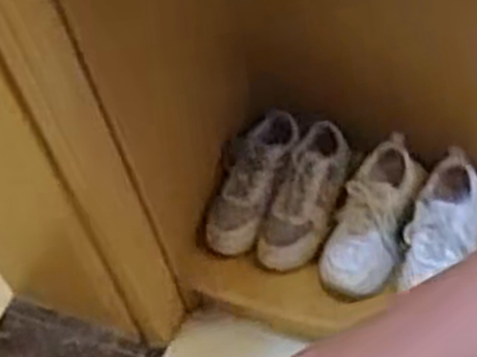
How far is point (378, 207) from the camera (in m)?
1.38
